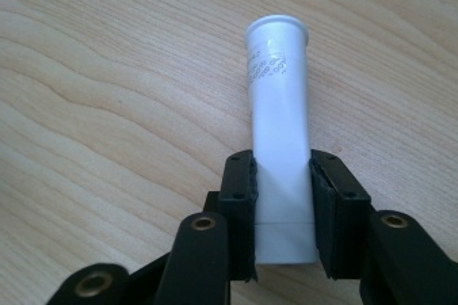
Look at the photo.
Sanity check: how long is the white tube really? approximately 7 cm
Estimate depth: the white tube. approximately 9 cm
